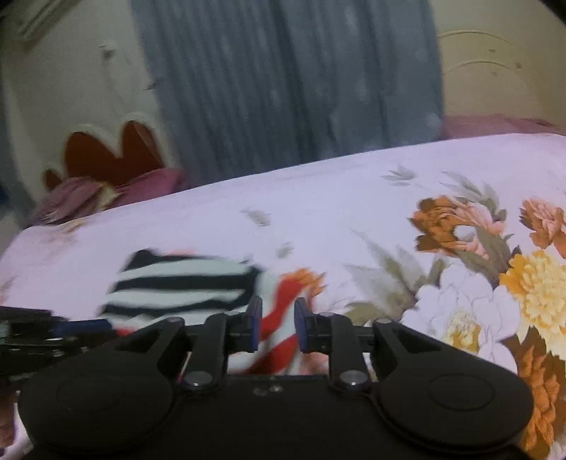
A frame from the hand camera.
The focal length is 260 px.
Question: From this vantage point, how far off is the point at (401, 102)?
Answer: It's 108 cm away.

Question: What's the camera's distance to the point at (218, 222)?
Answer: Somewhere near 39 cm.

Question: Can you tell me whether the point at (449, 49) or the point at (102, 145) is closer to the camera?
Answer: The point at (449, 49), it seems.

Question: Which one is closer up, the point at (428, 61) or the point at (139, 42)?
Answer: Closer: the point at (428, 61)

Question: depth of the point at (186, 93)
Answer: Roughly 125 cm.

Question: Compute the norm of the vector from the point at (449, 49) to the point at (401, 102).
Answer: About 56 cm, straight-line.

